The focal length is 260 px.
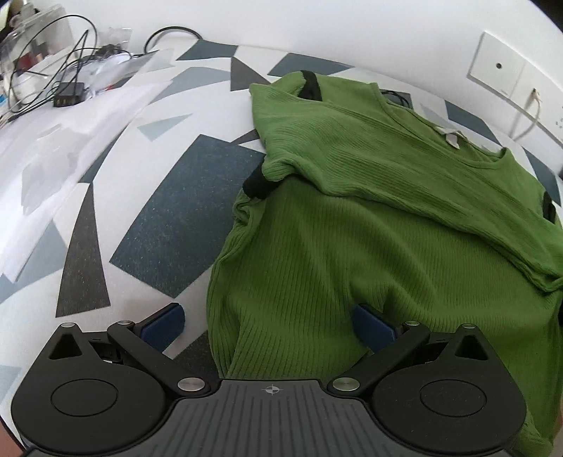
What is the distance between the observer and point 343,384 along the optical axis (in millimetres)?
61

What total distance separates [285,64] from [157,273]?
1.165ft

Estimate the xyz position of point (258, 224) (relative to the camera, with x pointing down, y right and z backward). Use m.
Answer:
(-0.014, -0.007, -0.171)

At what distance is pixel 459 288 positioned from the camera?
139 millimetres

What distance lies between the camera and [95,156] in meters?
0.232

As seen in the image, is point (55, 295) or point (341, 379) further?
point (55, 295)

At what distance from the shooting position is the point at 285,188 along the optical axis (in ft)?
0.606

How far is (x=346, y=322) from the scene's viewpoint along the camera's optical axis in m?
0.134

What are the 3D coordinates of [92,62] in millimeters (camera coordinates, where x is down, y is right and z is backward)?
(-454, -435, -413)

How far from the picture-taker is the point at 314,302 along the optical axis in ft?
0.451

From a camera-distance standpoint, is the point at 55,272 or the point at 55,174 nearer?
the point at 55,272

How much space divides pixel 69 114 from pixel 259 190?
0.387 meters

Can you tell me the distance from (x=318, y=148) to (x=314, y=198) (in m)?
0.046

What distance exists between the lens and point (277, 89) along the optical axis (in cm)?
23.6

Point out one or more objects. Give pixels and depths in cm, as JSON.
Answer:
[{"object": "patterned tabletop", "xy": [169, 218], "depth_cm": 18.8}]

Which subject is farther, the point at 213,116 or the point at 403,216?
the point at 213,116

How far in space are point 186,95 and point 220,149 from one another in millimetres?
135

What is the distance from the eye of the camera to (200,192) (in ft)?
0.658
